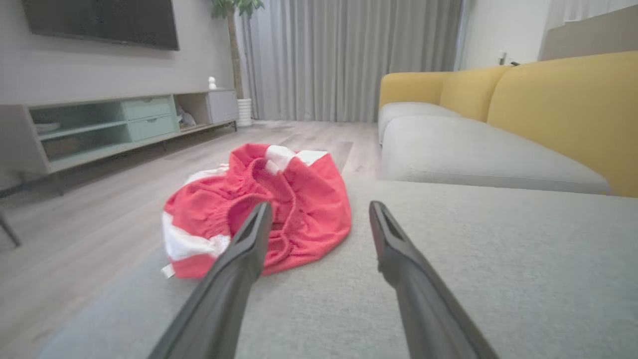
camera depth of point <233, 50>:
3.01 m.
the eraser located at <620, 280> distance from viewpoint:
Not in view.
viewer distance to the TV stand located at <100, 125>:
1.53 m.
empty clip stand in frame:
N.
